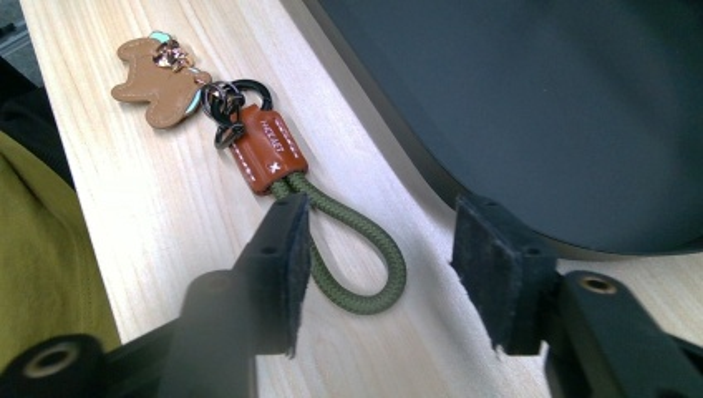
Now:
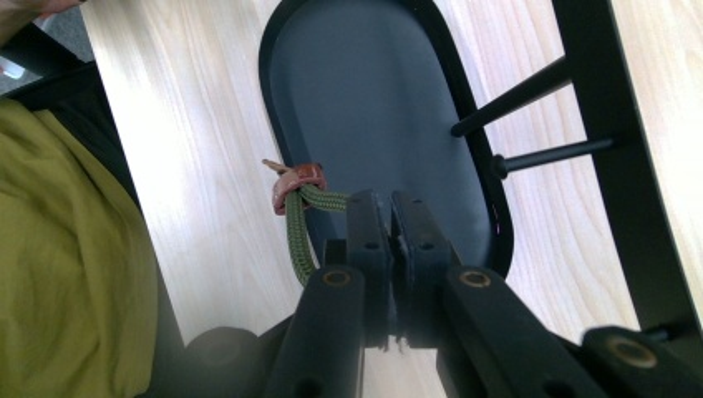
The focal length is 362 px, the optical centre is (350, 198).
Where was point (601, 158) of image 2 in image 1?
moved
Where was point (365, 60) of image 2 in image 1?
out of view
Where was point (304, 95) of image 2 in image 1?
out of view
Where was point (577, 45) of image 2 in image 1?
moved
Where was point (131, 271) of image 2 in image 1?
[75, 311]
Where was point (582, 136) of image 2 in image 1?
out of view
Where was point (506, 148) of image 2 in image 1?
out of view
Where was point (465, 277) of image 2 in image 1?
on the gripper
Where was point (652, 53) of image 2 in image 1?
out of view
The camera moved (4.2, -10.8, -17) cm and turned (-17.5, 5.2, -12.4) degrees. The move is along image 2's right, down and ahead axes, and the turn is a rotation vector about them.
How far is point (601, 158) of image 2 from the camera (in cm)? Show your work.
Match in image 1: it moved, so can't triangulate
Estimated depth ≈ 12.8 cm
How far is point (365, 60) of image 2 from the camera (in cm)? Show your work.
Match in image 1: out of view, so can't triangulate
Estimated depth ≈ 30.2 cm
